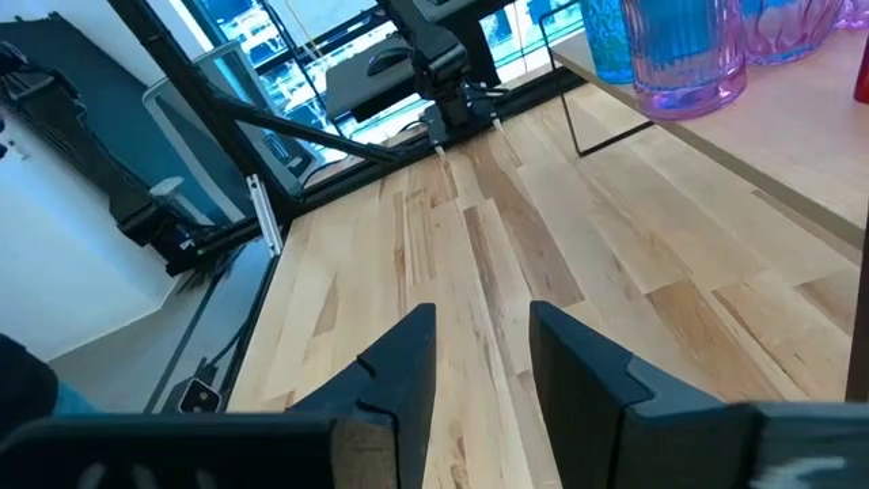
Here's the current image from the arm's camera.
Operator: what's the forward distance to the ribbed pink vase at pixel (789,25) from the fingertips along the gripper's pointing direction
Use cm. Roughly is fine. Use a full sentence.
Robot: Along the tool axis, the ribbed pink vase at pixel (789,25) sits beyond the tool tip by 19 cm.
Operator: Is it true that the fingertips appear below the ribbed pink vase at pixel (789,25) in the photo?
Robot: Yes.
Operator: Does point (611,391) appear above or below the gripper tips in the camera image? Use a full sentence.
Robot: Point (611,391) appears below the gripper tips in the camera image.
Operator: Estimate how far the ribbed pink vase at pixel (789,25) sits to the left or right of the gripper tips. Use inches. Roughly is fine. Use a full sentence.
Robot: Relative to the jaws, the side-to-side position of the ribbed pink vase at pixel (789,25) is 8 in right.
